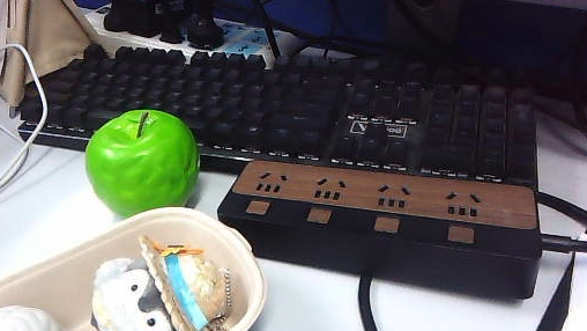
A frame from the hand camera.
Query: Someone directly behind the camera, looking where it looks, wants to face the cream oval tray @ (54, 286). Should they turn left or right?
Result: left
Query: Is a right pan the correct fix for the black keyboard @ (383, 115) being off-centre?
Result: yes
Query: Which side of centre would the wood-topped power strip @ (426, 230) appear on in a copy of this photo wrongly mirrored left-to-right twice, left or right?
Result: right
